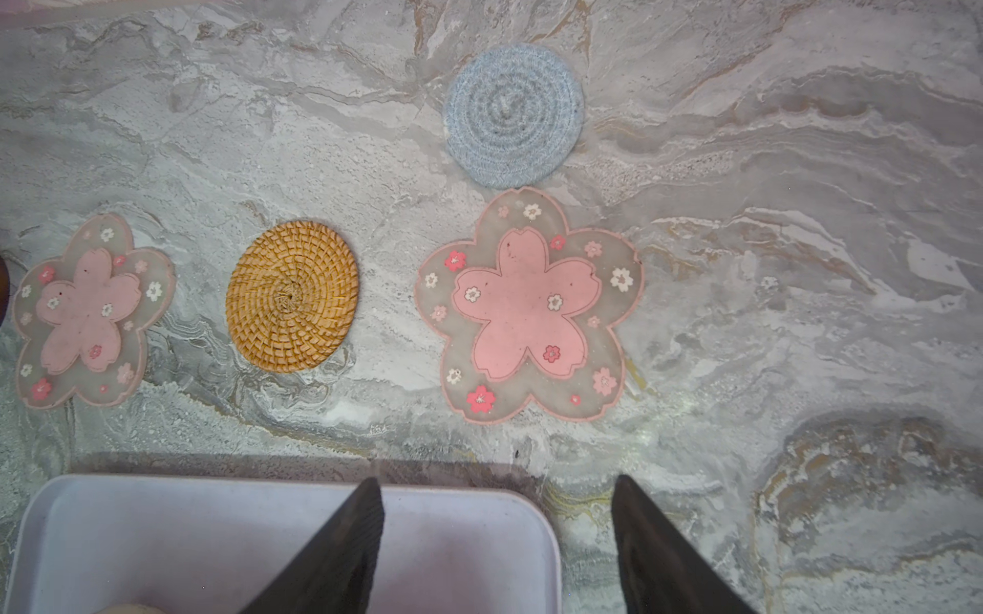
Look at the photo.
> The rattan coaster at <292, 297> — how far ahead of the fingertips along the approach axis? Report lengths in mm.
169 millimetres.
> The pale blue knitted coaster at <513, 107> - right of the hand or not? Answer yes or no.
Yes.
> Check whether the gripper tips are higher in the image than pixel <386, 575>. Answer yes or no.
Yes.
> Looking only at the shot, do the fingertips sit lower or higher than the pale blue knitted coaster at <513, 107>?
Lower.
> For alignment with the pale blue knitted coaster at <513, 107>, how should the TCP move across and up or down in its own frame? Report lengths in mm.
Right 14 millimetres; up 94 millimetres.
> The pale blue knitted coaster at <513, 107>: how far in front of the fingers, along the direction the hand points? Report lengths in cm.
23.1 centimetres.
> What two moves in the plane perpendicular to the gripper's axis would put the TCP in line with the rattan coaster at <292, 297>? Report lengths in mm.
Left 152 millimetres; down 25 millimetres.
